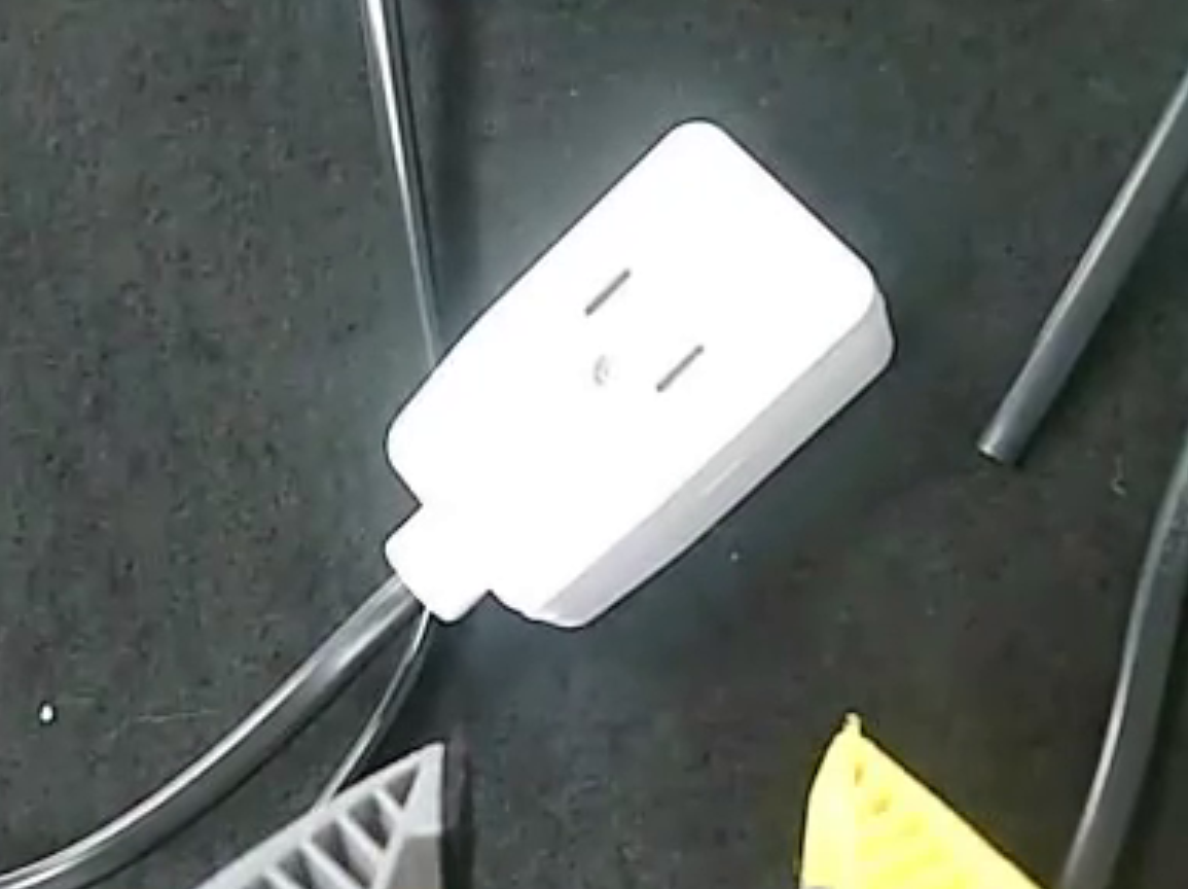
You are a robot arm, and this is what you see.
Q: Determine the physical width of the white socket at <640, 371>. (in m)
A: I'd say 0.033 metres.
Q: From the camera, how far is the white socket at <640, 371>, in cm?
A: Its depth is about 14.2 centimetres.
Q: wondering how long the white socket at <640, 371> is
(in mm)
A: It measures roughly 56 millimetres.
